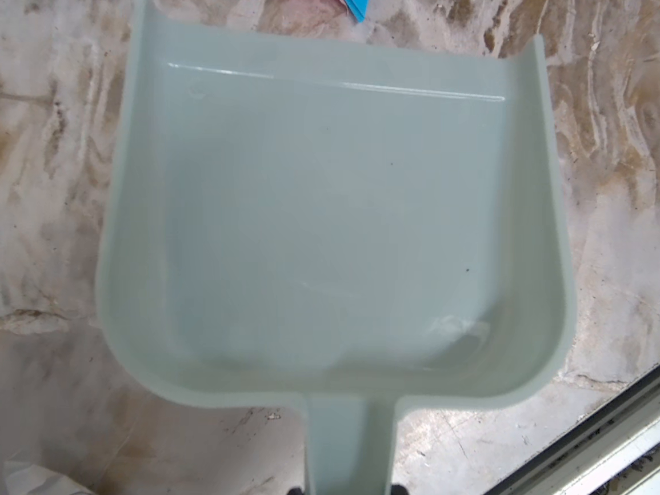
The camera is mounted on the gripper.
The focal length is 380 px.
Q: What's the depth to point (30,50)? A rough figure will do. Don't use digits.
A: one hundred ninety-four millimetres
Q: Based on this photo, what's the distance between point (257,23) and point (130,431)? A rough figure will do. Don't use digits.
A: one hundred eighty-four millimetres
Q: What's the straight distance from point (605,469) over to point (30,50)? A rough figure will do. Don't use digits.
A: three hundred twenty millimetres
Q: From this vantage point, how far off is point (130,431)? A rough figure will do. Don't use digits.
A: one hundred sixty-nine millimetres
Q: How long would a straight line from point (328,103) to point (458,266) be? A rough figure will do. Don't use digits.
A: sixty-seven millimetres
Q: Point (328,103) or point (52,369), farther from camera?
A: point (52,369)
